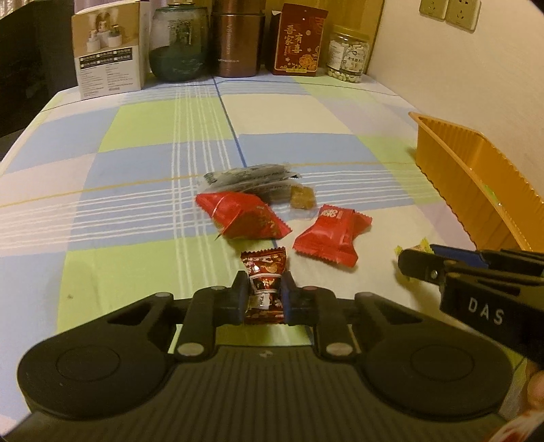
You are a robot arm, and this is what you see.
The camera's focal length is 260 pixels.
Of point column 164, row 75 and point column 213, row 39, point column 164, row 75 is lower.
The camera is 6 inches above the tabletop.
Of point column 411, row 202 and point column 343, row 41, point column 343, row 41 is higher.
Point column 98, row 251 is 0 inches above the tabletop.
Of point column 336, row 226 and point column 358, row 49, point column 358, row 49 is higher.
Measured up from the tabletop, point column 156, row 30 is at 4 inches.
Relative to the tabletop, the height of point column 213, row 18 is 5 inches.
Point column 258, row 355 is 4 inches above the tabletop.
